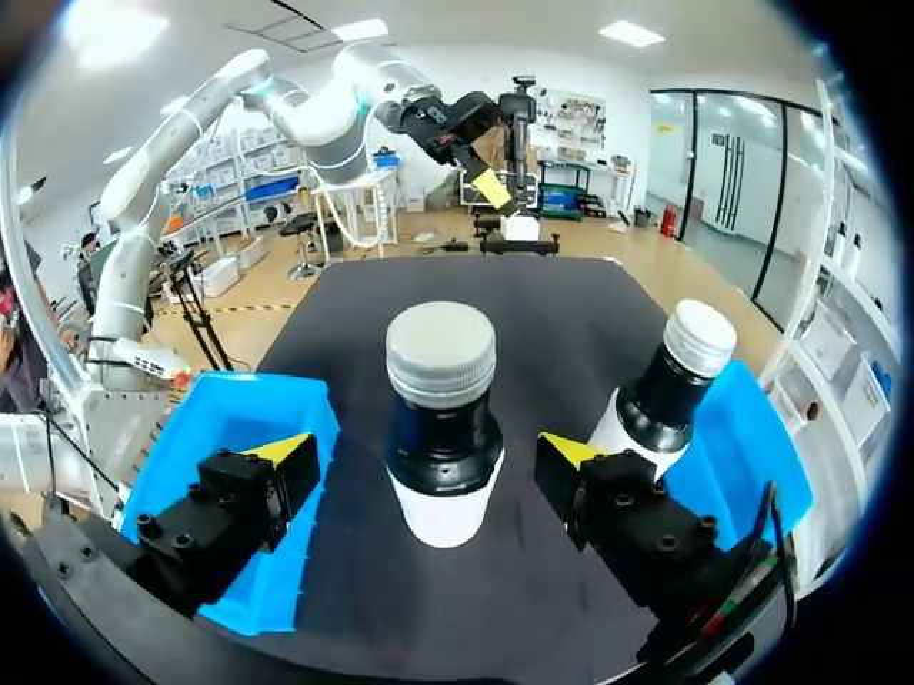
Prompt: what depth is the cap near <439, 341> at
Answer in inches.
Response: 3.9

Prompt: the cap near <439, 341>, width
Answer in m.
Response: 0.036

